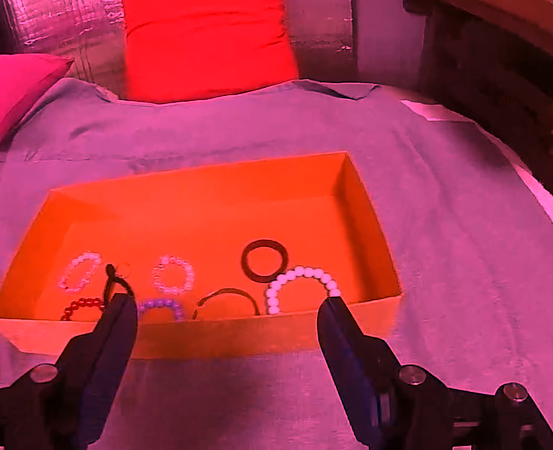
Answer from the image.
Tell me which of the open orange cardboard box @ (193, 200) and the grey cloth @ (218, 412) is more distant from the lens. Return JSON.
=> {"value": "open orange cardboard box"}
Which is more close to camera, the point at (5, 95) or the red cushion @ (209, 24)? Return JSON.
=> {"value": "point at (5, 95)"}
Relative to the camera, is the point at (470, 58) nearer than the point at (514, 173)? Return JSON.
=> {"value": false}
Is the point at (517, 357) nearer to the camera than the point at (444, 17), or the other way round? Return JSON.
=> {"value": "point at (517, 357)"}
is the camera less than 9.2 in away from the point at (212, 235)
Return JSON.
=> {"value": false}
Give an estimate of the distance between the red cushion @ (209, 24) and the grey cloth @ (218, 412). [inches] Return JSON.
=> {"value_in": 31.2}
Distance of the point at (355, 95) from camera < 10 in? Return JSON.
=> {"value": false}
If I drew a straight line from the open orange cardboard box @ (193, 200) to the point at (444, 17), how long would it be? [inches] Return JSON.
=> {"value_in": 36.1}
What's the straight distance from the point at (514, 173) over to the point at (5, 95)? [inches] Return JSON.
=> {"value_in": 34.0}
